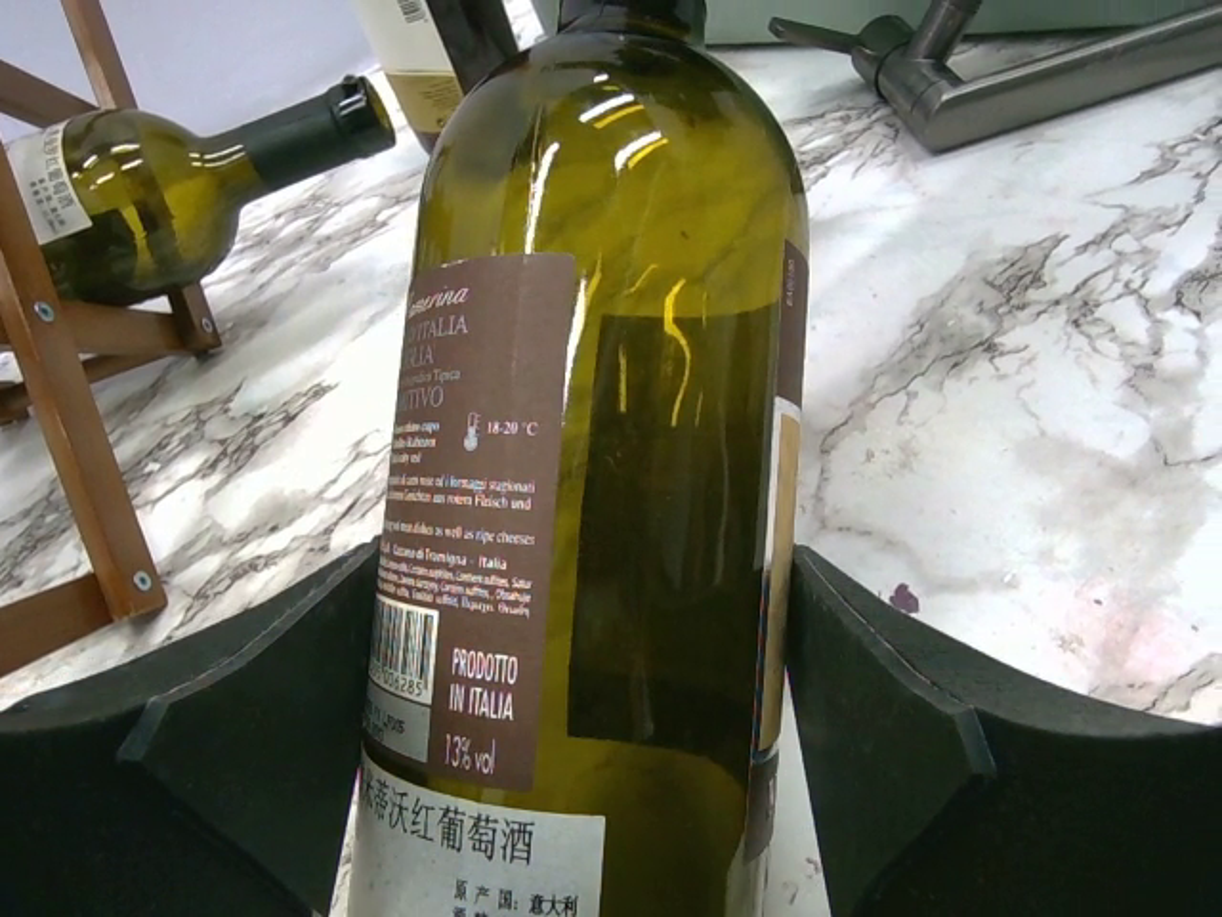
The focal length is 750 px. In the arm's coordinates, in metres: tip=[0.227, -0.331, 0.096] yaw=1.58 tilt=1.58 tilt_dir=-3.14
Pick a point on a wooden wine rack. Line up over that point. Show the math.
Wooden wine rack: at (69, 344)
Going straight down, the gripper lands at: (583, 562)
Offset right in the picture ≈ -0.204 m
Offset up in the picture ≈ 0.132 m
Picture right, in the arm's axes = (cos(yaw), sin(yaw)) = (cos(1.58), sin(1.58)) = (-0.009, 1.000)
Picture up, in the arm's axes = (-sin(yaw), cos(yaw)) = (-1.000, -0.009)
Move = offset right × picture right + offset up × picture up = -0.204 × (-0.009, 1.000) + 0.132 × (-1.000, -0.009) = (-0.130, -0.205) m
Goal = tip + move = (0.227, -0.331) + (-0.130, -0.205) = (0.097, -0.536) m
Length of the move = √((-0.130)² + (-0.205)²) = 0.243 m
Lined up to begin with (within 0.02 m)? 0.243 ≥ 0.02, so no
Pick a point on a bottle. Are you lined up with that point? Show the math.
Bottle: at (575, 698)
Going straight down, the gripper lands at: (583, 562)
Offset right in the picture ≈ 0.008 m
Offset up in the picture ≈ -0.040 m
Picture right, in the arm's axes = (cos(yaw), sin(yaw)) = (cos(1.58), sin(1.58)) = (-0.009, 1.000)
Picture up, in the arm's axes = (-sin(yaw), cos(yaw)) = (-1.000, -0.009)
Move = offset right × picture right + offset up × picture up = 0.008 × (-0.009, 1.000) + (-0.040) × (-1.000, -0.009) = (0.040, 0.008) m
Goal = tip + move = (0.227, -0.331) + (0.040, 0.008) = (0.267, -0.323) m
Length of the move = √(0.040² + 0.008²) = 0.041 m
Lined up (within 0.02 m)? 0.041 ≥ 0.02, so no
